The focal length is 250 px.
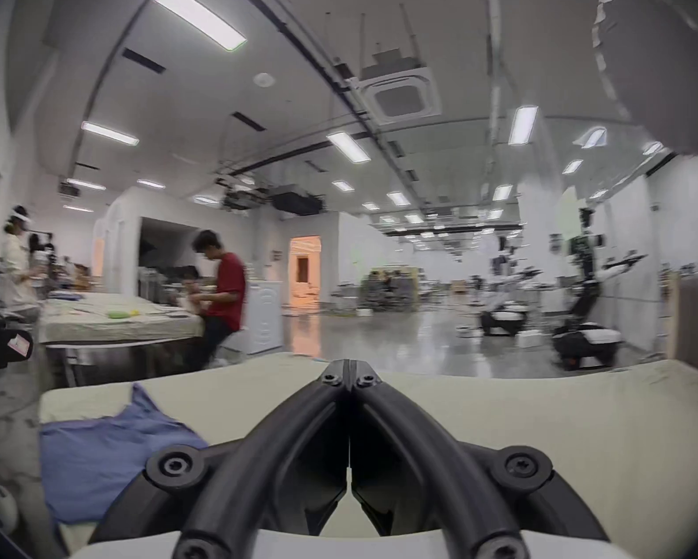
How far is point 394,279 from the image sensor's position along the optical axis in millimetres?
7126

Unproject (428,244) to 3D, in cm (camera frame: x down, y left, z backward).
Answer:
(-108.9, -252.0, -769.9)

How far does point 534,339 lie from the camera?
8.497 ft

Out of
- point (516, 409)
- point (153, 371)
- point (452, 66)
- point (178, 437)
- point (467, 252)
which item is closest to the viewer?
point (178, 437)

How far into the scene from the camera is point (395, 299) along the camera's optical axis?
7.12 m

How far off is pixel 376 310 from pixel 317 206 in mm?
3698

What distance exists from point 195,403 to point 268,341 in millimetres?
2364

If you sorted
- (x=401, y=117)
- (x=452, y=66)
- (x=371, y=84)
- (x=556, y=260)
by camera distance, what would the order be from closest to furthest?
(x=371, y=84), (x=401, y=117), (x=452, y=66), (x=556, y=260)

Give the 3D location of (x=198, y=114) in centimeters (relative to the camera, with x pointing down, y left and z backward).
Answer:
(-392.8, 371.3, -450.0)

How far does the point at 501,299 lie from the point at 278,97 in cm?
604.9

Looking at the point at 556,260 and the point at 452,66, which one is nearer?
the point at 452,66

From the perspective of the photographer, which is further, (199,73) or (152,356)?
(199,73)

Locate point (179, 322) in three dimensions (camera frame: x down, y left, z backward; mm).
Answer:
(312, 1155, -1455)

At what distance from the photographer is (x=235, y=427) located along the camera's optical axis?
0.52 m

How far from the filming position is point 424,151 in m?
6.80

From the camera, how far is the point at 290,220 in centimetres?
809.0

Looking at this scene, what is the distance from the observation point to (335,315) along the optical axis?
667.1 centimetres

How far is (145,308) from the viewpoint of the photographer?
64.60 inches

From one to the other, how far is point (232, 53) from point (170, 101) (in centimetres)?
206.9

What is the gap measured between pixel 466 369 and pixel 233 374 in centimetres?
228.4

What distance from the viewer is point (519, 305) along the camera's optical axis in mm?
3669

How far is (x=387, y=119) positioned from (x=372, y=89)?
27.78 inches

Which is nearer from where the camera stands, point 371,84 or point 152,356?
point 152,356
